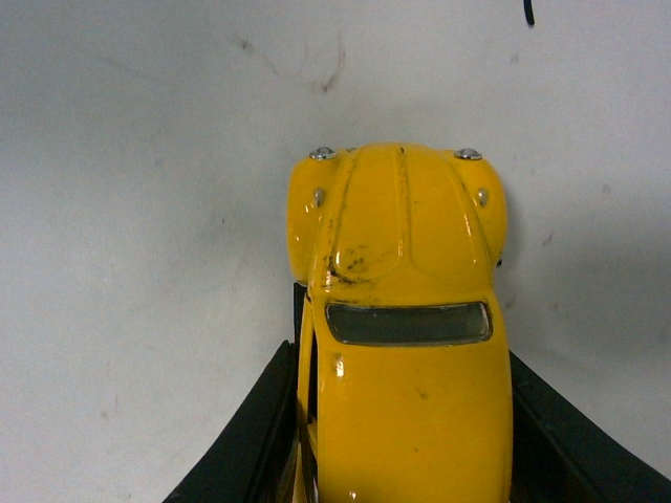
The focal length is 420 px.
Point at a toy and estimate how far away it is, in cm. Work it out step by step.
Location: (396, 224)
Opposite edges: (302, 327), (503, 321)
Size in the image = sqrt((503 - 302)^2 + (327 - 321)^2) = 201 px
Actual size ≈ 3.7 cm
Depth = focal length * actual size / size in the image = 420 * 3.7 / 201 = 7.7 cm
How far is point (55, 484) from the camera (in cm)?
10.8
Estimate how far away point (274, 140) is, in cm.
10.8
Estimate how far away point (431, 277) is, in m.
0.079
